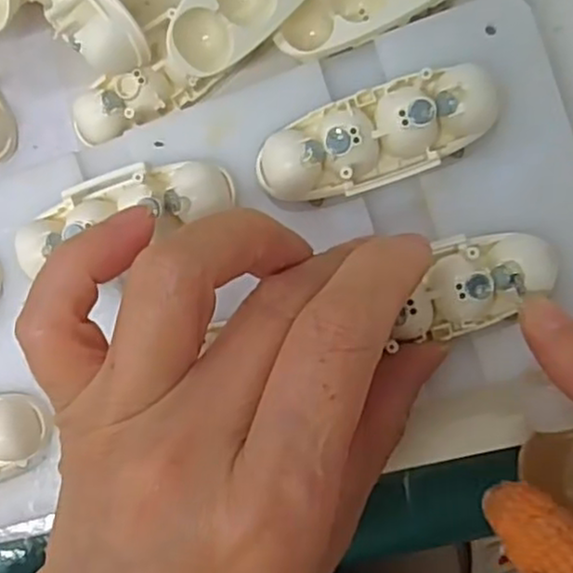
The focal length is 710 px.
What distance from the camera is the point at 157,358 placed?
13.9cm

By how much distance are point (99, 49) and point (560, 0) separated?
0.432 feet

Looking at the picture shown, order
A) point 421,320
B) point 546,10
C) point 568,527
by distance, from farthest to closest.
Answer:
point 546,10
point 421,320
point 568,527

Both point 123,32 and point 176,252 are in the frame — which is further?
point 123,32

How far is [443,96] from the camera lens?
0.598 ft

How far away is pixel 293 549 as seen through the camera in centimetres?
12.9

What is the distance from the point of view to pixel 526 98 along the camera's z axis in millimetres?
195

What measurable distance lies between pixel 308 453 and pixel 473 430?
9.7cm

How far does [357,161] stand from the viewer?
0.186m

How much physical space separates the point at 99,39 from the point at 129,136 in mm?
27

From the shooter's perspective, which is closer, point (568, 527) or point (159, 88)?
point (568, 527)

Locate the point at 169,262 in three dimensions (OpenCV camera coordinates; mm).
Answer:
(-23, -5, 138)

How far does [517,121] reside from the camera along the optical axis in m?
0.196

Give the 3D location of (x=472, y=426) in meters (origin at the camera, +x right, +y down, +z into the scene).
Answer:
(0.054, 0.041, 0.213)

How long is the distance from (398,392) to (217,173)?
0.075m

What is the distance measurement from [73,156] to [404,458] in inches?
5.24

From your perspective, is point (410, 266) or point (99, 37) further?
point (99, 37)

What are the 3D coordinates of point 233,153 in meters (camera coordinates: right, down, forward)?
(-0.015, -0.037, 0.198)

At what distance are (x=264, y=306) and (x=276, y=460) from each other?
34mm

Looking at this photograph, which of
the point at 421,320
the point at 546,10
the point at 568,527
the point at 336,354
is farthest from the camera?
the point at 546,10

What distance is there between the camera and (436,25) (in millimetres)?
197

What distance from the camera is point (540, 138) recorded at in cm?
19.6

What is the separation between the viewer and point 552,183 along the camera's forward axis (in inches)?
7.75
